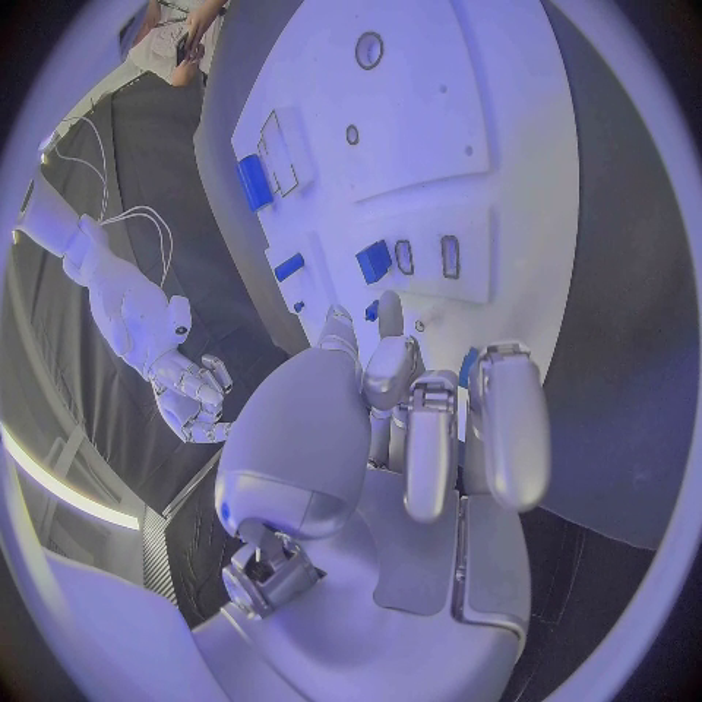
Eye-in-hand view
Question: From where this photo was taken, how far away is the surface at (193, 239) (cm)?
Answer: 66.3

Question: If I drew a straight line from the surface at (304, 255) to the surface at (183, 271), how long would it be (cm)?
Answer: 88.6

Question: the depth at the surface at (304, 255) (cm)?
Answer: 23.0

